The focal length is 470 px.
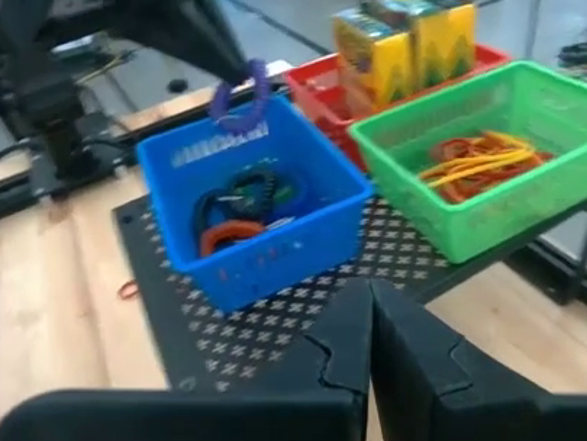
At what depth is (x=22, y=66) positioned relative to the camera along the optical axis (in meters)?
0.581

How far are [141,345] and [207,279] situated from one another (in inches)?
9.82

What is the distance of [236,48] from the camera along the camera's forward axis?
30.0 centimetres

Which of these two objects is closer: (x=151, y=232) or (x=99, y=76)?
(x=151, y=232)

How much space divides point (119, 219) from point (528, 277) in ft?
1.187

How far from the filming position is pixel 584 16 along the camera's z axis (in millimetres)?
2846

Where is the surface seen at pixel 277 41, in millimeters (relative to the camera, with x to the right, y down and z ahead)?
(-108, -1278, 3361)

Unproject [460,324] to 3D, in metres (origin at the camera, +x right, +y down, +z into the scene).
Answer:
(0.147, 0.091, 0.402)

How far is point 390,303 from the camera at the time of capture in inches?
3.49

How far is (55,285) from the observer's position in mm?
545

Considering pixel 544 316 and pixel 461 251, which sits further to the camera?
pixel 544 316

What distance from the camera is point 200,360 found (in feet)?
0.858

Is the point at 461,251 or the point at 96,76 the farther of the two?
the point at 96,76

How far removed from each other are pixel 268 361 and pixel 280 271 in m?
0.049

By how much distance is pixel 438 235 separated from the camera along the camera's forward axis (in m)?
0.265

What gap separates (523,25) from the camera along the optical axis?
9.499 ft

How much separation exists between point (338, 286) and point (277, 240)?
0.058 metres

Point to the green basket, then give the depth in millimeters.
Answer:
[552,170], 241 millimeters
